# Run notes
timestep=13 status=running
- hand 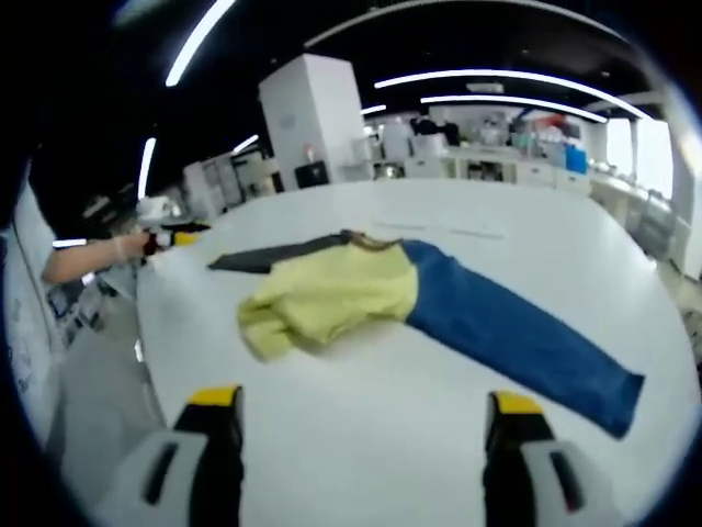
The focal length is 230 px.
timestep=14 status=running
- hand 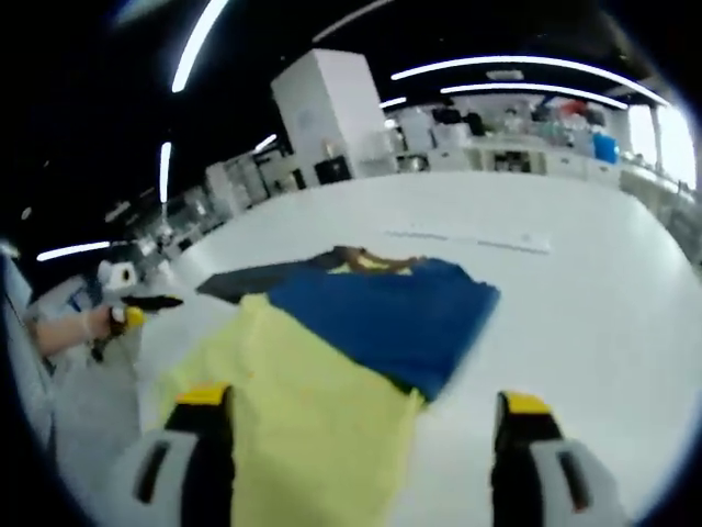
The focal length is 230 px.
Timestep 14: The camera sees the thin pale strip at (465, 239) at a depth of 346 millimeters.
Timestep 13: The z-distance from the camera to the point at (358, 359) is 236 millimeters.
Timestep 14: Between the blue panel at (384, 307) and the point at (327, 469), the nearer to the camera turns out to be the point at (327, 469).
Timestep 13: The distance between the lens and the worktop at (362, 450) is 152 millimeters.
